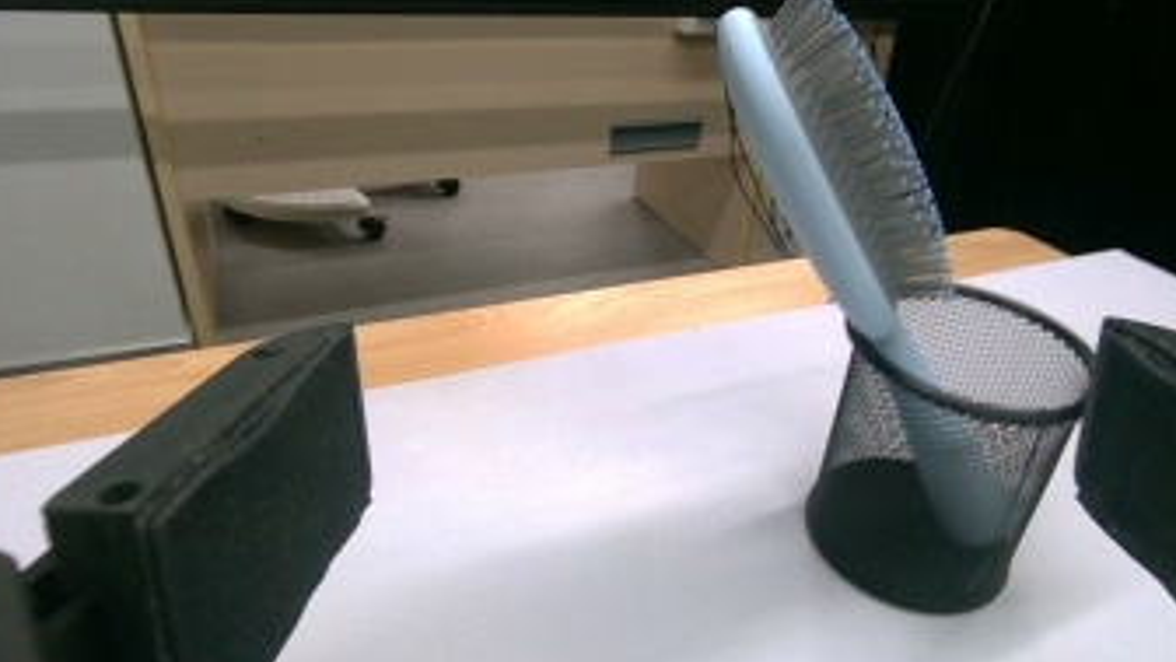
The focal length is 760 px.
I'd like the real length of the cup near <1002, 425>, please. 125 mm
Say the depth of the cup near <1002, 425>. 238 mm
